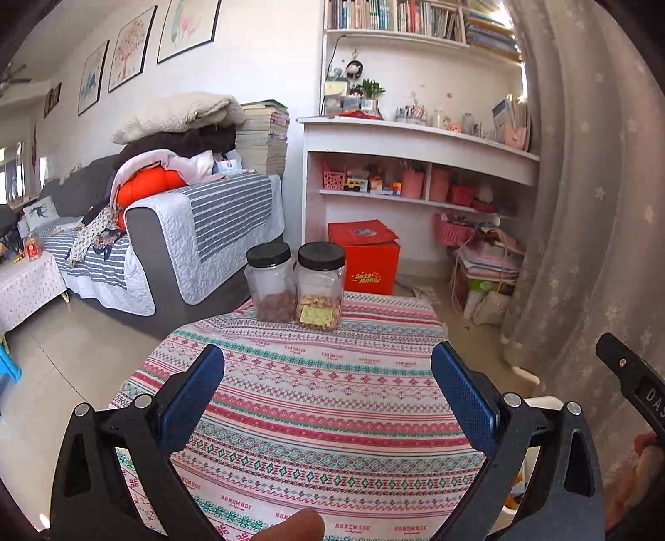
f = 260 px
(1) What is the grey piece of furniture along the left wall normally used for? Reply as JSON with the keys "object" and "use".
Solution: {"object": "sofa", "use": "sitting or lounging on"}
(2) Not the pixel distance, the real one: how far is pixel (525, 308) from the striped cloth located at (316, 400) (inches)? Roughly is fine.
Solution: 29 in
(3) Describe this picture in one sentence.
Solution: An open gripper with blue pads faces two clear jars with black lids on a patterned tablecloth, in a living room with a cluttered sofa, a shelving unit and a grey curtain.
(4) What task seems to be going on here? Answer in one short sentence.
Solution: A gripper seems to be about to handle the jars on the table.
